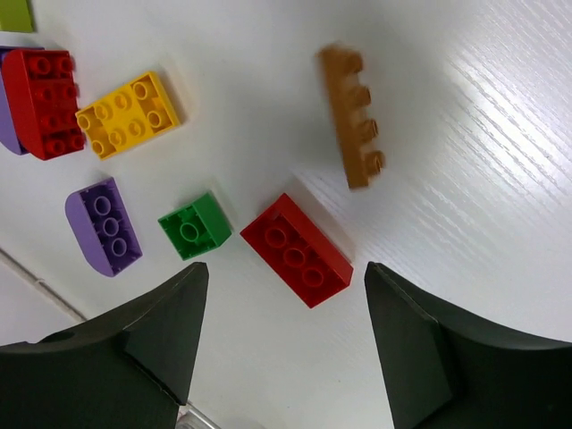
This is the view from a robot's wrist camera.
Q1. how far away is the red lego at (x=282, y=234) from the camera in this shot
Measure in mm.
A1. The depth is 209 mm.

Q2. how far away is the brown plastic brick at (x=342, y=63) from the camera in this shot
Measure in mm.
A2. The depth is 163 mm.

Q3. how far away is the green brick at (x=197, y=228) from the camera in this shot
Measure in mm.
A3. The depth is 217 mm.

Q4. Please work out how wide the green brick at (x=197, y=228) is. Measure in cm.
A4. I'd estimate 3.7 cm.

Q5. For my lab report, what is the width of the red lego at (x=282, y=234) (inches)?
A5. Just about 1.4 in.

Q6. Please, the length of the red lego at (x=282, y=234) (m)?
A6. I'd put the red lego at (x=282, y=234) at 0.062 m.

